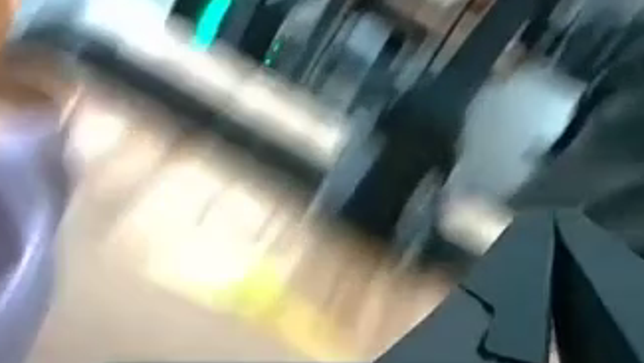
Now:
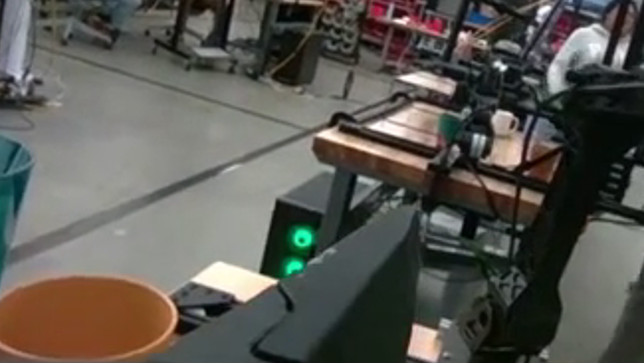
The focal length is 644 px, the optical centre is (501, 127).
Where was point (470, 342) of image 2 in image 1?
[378, 147]
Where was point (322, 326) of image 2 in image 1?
on the gripper
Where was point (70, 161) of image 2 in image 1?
out of view
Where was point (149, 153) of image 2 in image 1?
out of view
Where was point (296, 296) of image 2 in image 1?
on the gripper
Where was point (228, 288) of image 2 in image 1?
[118, 27]
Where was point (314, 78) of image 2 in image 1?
out of view
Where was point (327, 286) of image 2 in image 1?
on the gripper
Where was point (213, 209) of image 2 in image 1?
out of view
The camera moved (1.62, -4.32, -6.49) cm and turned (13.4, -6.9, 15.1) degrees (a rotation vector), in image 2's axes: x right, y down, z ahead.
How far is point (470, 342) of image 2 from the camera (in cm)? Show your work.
Same point in image 1: (378, 147)
Lens distortion: small
With the camera's turn undone = (378, 147) rotated by (-13.4, 6.9, -15.1) degrees = (483, 321)
Disparity in y = 321 - 342 = -21 px
Pixels from centre = 321 - 127 = 194 px
Depth = (focal length * move down - pixels from centre * move ahead) / disparity = (644 * (-4.32) - 194 * (-6.49)) / (-21) = (-2782.08 - (-1259.06)) / (-21) = -1523.02 / (-21) = 72.5 cm
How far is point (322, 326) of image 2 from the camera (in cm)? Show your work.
Same point in image 1: it moves with the camera, so can't triangulate
Estimated depth ≈ 6.6 cm
